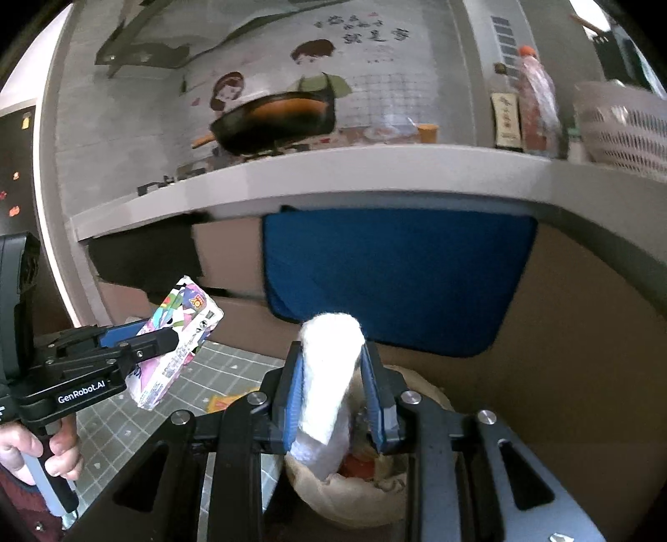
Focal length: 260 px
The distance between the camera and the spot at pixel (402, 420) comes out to 7.3 cm.
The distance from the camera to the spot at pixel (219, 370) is 45.5 cm.
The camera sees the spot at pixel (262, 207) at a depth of 37.2 cm.
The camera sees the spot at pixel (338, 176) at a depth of 28.3 cm.
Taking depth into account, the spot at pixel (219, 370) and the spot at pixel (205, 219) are 29.3 cm apart.
